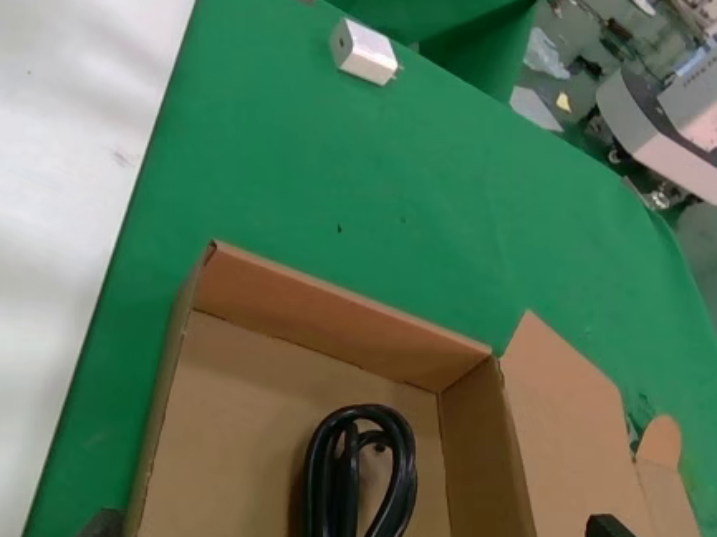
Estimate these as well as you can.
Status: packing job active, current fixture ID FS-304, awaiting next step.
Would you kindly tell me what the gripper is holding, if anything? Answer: Nothing that can be seen
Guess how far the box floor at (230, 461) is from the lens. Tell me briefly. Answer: Roughly 305 millimetres from the viewpoint.
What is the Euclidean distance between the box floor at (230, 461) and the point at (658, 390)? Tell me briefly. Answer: About 410 millimetres.
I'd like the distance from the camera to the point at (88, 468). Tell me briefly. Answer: 266 millimetres.
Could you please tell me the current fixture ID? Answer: FS-304
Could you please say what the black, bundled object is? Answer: It is a black cable coiled into loops.
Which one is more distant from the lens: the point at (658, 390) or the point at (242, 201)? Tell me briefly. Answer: The point at (658, 390) is farther.
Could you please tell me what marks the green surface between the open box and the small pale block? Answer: A few small dark specks
